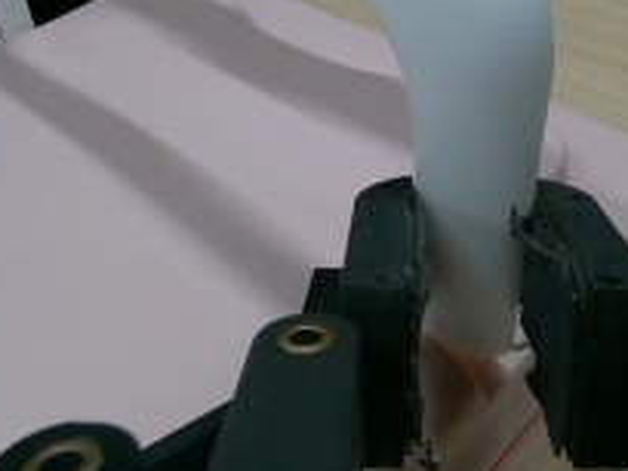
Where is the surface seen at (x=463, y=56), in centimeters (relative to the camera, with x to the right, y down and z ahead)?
(1.7, -2.0, 7.3)

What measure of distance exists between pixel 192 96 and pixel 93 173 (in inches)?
1.38

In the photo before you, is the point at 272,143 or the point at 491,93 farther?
the point at 272,143

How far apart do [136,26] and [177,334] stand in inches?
5.44

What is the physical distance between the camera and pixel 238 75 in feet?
0.637

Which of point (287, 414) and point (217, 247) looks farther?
point (217, 247)

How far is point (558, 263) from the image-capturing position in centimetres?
7.5

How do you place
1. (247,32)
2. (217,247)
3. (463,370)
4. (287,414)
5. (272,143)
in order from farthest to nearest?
(247,32)
(272,143)
(217,247)
(463,370)
(287,414)

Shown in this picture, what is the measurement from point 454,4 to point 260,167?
0.099 meters

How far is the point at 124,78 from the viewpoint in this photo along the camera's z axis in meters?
0.202

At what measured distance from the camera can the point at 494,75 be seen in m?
0.073

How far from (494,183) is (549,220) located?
0.011 metres

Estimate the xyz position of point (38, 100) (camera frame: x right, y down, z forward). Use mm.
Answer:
(-77, -39, 200)

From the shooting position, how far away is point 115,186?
169mm

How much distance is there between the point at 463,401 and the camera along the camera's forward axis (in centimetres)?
10.6

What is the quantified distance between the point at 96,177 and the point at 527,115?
4.86 inches

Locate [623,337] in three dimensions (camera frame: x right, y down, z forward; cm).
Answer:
(3.3, 1.1, 6.8)

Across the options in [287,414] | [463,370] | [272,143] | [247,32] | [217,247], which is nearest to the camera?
[287,414]

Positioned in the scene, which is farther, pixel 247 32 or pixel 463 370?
pixel 247 32

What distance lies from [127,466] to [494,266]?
54mm

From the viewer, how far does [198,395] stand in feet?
0.350

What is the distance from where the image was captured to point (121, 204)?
16.2 cm

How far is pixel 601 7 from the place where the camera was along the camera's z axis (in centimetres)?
43.4
